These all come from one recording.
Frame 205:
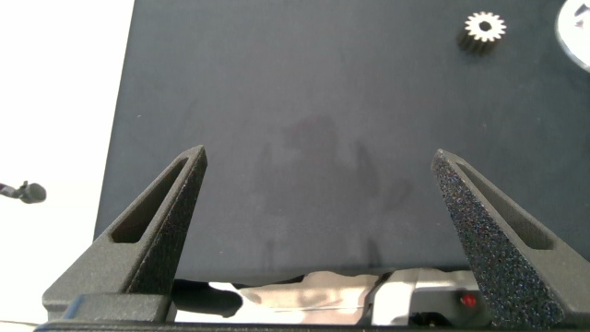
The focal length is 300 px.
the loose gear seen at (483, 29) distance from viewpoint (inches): 14
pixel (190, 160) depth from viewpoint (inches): 4
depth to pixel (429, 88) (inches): 14
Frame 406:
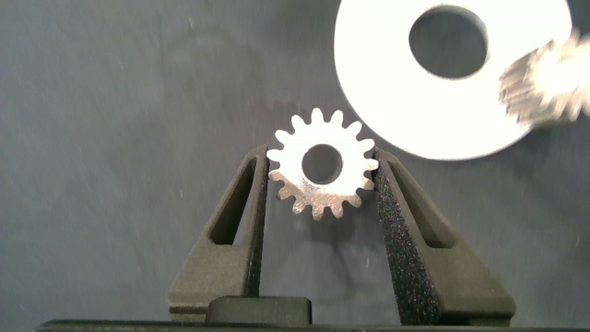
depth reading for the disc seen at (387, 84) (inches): 7
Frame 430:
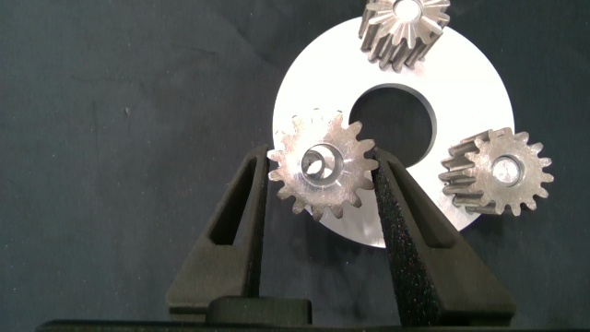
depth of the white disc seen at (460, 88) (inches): 7
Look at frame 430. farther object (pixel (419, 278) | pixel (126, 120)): pixel (126, 120)
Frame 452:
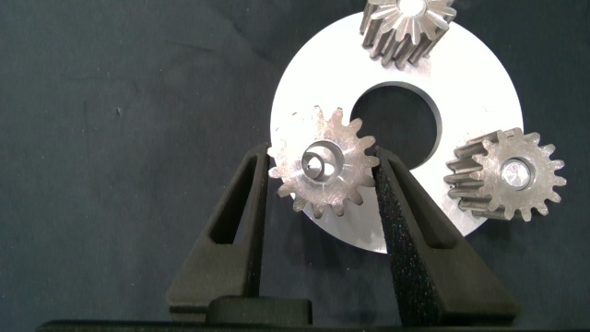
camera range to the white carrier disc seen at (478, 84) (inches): 6
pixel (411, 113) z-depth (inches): 7
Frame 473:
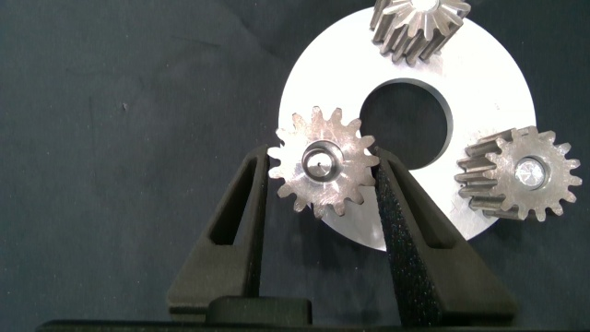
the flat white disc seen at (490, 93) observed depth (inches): 6
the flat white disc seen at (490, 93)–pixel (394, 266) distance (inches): 5
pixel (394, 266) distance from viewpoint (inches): 4
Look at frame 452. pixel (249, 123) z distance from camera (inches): 7
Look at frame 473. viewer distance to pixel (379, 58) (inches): 7
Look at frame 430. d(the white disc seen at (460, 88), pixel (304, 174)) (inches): 5
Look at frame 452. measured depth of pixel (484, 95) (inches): 6
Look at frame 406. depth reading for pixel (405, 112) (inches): 7
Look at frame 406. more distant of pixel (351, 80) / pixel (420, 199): pixel (351, 80)
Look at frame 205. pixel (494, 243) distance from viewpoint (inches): 3
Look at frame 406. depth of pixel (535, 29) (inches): 7
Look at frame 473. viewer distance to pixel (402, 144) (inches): 7
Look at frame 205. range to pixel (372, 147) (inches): 13
